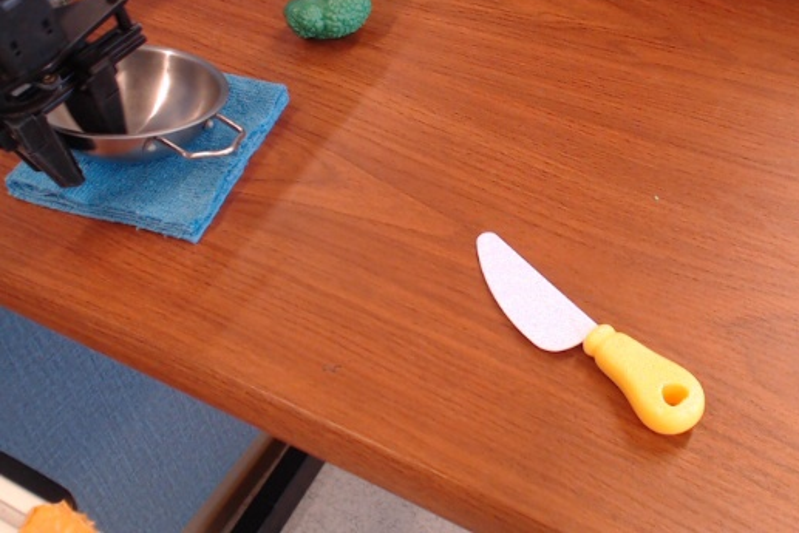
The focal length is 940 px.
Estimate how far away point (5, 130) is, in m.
0.40
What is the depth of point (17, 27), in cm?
37.5
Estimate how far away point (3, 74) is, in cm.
38.9
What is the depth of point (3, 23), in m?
0.37
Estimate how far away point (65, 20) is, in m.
0.41
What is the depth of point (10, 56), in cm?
37.8
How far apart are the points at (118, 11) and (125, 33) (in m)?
0.01
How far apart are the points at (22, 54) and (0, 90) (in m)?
0.02
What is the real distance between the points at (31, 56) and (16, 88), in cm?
1.5
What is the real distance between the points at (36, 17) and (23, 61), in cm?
1.9
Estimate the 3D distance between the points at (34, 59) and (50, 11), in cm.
2.1
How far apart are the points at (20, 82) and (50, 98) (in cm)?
2.4
